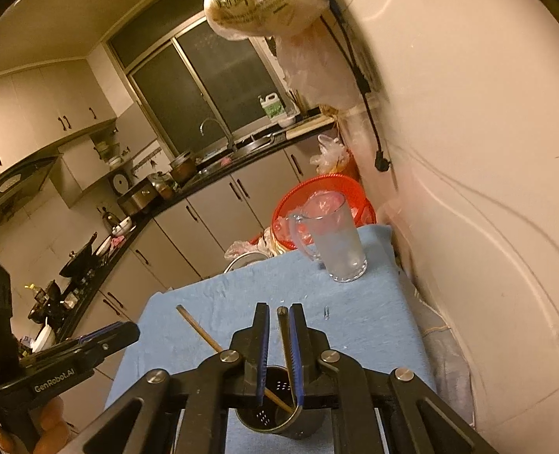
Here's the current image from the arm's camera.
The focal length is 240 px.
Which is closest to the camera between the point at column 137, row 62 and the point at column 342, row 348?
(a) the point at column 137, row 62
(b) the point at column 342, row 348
(b) the point at column 342, row 348
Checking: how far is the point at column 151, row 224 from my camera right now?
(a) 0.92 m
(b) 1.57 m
(b) 1.57 m
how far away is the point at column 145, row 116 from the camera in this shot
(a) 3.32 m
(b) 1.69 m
(b) 1.69 m
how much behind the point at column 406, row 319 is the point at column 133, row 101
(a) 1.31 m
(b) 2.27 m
(a) 1.31 m
